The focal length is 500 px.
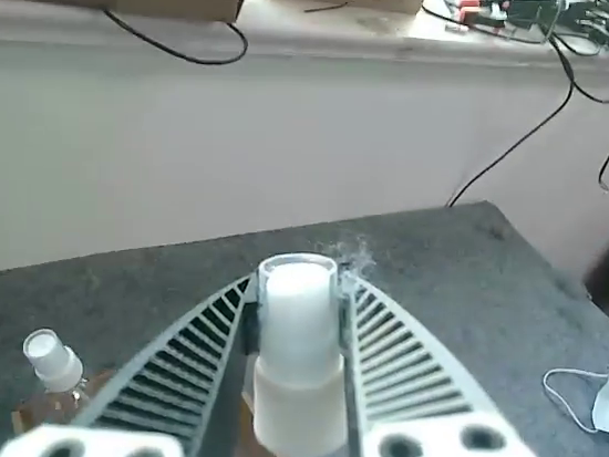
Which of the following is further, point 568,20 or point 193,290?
point 568,20

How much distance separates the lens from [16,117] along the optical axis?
0.39m

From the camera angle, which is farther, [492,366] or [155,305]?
[492,366]

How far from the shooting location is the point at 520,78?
613 millimetres

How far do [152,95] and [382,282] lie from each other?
33.0cm

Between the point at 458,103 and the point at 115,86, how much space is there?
39.2 centimetres

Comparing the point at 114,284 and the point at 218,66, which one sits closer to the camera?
the point at 218,66

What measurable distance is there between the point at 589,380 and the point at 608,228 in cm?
64.5

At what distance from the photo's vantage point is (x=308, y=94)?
1.619ft

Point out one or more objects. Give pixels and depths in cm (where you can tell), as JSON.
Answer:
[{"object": "cable-strewn ledge", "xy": [381, 38]}, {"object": "pale wall", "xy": [270, 159], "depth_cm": 53.2}]

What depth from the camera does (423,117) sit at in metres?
0.59

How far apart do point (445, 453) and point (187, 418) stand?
0.139 feet

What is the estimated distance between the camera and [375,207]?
0.67 metres

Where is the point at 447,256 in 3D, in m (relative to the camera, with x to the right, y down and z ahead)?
(0.187, 0.036, 0.660)

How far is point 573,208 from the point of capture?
93.6 centimetres

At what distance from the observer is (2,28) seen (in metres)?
0.31

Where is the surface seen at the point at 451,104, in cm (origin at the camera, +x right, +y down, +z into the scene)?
(17.3, -14.7, 59.3)

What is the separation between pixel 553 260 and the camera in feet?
3.50
